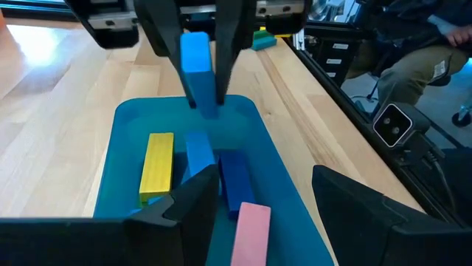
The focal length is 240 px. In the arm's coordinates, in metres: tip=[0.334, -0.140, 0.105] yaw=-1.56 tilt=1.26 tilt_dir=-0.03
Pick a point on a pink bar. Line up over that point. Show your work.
Pink bar: pixel (249, 230)
Where the gripper would land: (238, 258)
Offset right in the picture ≈ 0.007 m
Offset up in the picture ≈ 0.019 m
Picture right, in the arm's axes = (cos(yaw), sin(yaw)) = (cos(-1.56), sin(-1.56)) = (0.011, -1.000)
Picture up, in the arm's axes = (-sin(yaw), cos(yaw)) = (1.000, 0.011)
Move = offset right × picture right + offset up × picture up = 0.007 × (0.011, -1.000) + 0.019 × (1.000, 0.011) = (0.019, -0.007) m
New position = tip + move = (0.334, -0.140) + (0.019, -0.007) = (0.353, -0.147) m
Distance to move = √(0.019² + (-0.007)²) = 0.02025 m
Lined up before the move (within 0.02 m)? 0.02025 ≥ 0.02, so no
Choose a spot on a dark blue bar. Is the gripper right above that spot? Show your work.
Dark blue bar: pixel (235, 181)
Where the gripper would land: (238, 258)
Offset right in the picture ≈ -0.002 m
Offset up in the picture ≈ 0.076 m
Picture right, in the arm's axes = (cos(yaw), sin(yaw)) = (cos(-1.56), sin(-1.56)) = (0.011, -1.000)
Picture up, in the arm's axes = (-sin(yaw), cos(yaw)) = (1.000, 0.011)
Move = offset right × picture right + offset up × picture up = -0.002 × (0.011, -1.000) + 0.076 × (1.000, 0.011) = (0.076, 0.003) m
New position = tip + move = (0.334, -0.140) + (0.076, 0.003) = (0.410, -0.137) m
Distance to move = √(0.076² + 0.003²) = 0.076 m
Lined up (within 0.02 m)? 0.076 ≥ 0.02, so no
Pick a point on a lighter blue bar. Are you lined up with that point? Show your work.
Lighter blue bar: pixel (197, 154)
Where the gripper would land: (238, 258)
Offset right in the picture ≈ -0.039 m
Offset up in the picture ≈ 0.081 m
Picture right, in the arm's axes = (cos(yaw), sin(yaw)) = (cos(-1.56), sin(-1.56)) = (0.011, -1.000)
Picture up, in the arm's axes = (-sin(yaw), cos(yaw)) = (1.000, 0.011)
Move = offset right × picture right + offset up × picture up = -0.039 × (0.011, -1.000) + 0.081 × (1.000, 0.011) = (0.081, 0.040) m
New position = tip + move = (0.334, -0.140) + (0.081, 0.040) = (0.415, -0.100) m
Distance to move = √(0.081² + 0.040²) = 0.090 m
Lined up (within 0.02 m)? 0.090 ≥ 0.02, so no
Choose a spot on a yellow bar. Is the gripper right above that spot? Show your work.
Yellow bar: pixel (157, 164)
Where the gripper would land: (238, 258)
Offset right in the picture ≈ -0.070 m
Offset up in the picture ≈ 0.067 m
Picture right, in the arm's axes = (cos(yaw), sin(yaw)) = (cos(-1.56), sin(-1.56)) = (0.011, -1.000)
Picture up, in the arm's axes = (-sin(yaw), cos(yaw)) = (1.000, 0.011)
Move = offset right × picture right + offset up × picture up = -0.070 × (0.011, -1.000) + 0.067 × (1.000, 0.011) = (0.066, 0.071) m
New position = tip + move = (0.334, -0.140) + (0.066, 0.071) = (0.400, -0.069) m
Distance to move = √(0.066² + 0.071²) = 0.097 m
Lined up (within 0.02 m)? 0.097 ≥ 0.02, so no
